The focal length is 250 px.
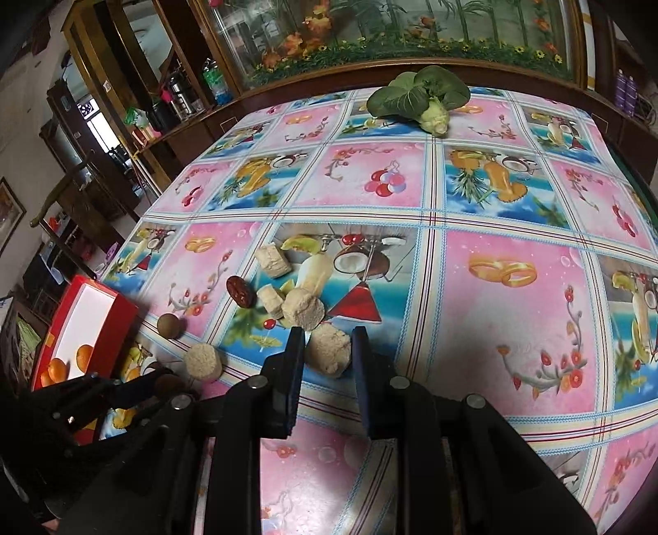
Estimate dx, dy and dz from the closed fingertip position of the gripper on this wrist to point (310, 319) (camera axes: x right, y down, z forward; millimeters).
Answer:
(-11, -7, 24)

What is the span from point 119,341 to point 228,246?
6.14 inches

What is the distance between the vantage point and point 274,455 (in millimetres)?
117

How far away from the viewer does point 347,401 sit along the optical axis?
129 mm

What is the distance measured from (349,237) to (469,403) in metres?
0.158

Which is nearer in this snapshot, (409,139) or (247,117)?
(409,139)

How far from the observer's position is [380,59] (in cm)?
83.3

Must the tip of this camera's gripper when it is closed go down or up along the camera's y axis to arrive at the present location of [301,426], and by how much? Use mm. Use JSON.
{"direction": "down", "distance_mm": 52}

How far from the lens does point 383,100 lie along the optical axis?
0.288 m

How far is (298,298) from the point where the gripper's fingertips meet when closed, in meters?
0.034

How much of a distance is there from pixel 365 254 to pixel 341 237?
2.8 cm

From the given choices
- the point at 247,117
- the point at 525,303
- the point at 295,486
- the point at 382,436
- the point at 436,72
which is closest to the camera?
the point at 382,436

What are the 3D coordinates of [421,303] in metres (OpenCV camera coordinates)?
(0.060, 0.020, 0.151)

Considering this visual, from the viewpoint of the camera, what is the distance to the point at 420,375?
0.126m

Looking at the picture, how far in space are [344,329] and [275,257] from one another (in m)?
0.072

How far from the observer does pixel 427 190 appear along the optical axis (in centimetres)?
21.0

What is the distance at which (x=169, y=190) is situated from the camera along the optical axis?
1.275 feet

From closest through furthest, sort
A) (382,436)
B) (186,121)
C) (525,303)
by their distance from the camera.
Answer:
(382,436) → (525,303) → (186,121)

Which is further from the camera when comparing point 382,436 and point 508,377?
point 508,377

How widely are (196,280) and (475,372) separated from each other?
0.799 feet

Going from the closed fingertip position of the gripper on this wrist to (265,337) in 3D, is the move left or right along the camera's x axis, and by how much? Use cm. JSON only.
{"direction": "left", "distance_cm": 4.4}

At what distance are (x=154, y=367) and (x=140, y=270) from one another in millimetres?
160

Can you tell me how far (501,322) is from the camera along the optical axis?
0.415 ft

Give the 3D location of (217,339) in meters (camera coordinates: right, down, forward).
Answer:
(-0.084, 0.053, 0.179)

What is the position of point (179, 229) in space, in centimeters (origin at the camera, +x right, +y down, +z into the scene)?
(-20.0, -5.8, 30.2)

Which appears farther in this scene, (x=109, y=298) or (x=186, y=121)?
(x=186, y=121)

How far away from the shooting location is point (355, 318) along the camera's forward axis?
15.9 cm
